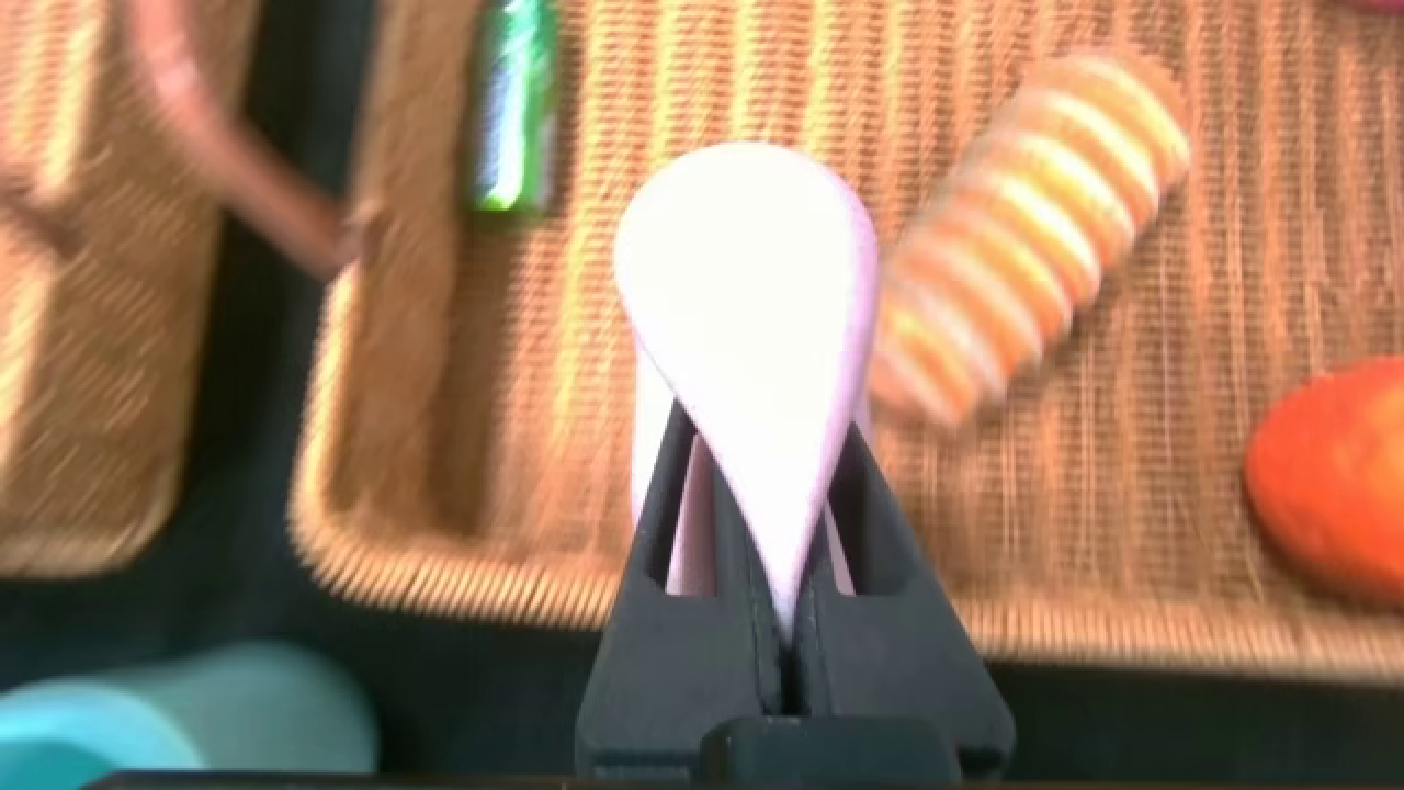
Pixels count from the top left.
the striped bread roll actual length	14.0 cm
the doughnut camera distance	9.6 cm
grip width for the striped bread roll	6.4 cm
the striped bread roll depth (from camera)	22.6 cm
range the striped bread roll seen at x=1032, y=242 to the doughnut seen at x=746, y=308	16.9 cm
